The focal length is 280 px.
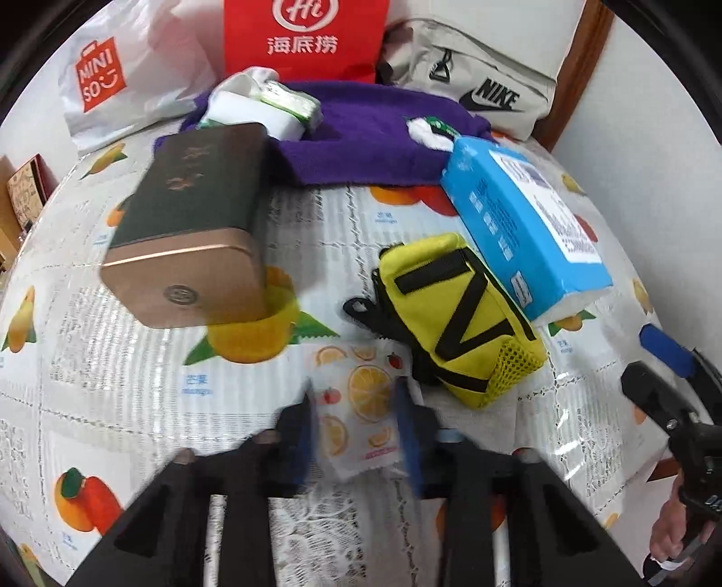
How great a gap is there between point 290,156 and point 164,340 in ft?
0.487

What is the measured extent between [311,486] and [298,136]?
0.825ft

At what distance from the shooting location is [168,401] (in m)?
0.116

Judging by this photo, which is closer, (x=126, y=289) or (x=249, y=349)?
(x=126, y=289)

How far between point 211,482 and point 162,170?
0.510 feet

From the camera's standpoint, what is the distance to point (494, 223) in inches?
6.92

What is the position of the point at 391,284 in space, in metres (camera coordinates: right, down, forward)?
(0.019, -0.016, 0.152)

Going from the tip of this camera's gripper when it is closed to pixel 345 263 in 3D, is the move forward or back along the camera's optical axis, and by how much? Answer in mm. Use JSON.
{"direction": "forward", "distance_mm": 46}

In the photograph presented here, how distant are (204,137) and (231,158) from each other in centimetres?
4.3

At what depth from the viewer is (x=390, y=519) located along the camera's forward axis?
10.9cm

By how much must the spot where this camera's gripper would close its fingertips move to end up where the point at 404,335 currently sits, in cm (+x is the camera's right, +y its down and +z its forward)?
(2.5, -2.4, 1.0)

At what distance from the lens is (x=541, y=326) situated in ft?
0.586

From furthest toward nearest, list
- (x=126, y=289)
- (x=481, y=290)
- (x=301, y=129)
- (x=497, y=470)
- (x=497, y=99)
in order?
(x=497, y=99) → (x=301, y=129) → (x=481, y=290) → (x=126, y=289) → (x=497, y=470)

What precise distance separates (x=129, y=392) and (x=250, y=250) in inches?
4.31

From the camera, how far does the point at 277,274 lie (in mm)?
165

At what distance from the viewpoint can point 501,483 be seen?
0.062m

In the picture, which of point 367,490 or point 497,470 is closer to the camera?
point 497,470

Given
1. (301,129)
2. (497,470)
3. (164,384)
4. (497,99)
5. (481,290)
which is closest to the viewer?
(497,470)

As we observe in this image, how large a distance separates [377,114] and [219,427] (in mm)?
377

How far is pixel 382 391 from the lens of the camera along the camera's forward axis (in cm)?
12.9

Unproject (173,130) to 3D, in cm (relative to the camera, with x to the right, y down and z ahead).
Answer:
(-24.0, -24.0, 24.3)

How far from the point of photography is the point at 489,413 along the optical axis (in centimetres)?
14.2

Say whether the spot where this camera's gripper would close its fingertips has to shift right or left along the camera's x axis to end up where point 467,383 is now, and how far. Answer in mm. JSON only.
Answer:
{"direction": "right", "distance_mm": 55}

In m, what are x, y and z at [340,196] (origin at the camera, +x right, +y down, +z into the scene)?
(-0.012, -0.094, 0.207)

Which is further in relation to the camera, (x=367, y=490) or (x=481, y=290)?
(x=481, y=290)

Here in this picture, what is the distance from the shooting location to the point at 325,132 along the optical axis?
25.0cm

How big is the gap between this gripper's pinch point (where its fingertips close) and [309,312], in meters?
0.051
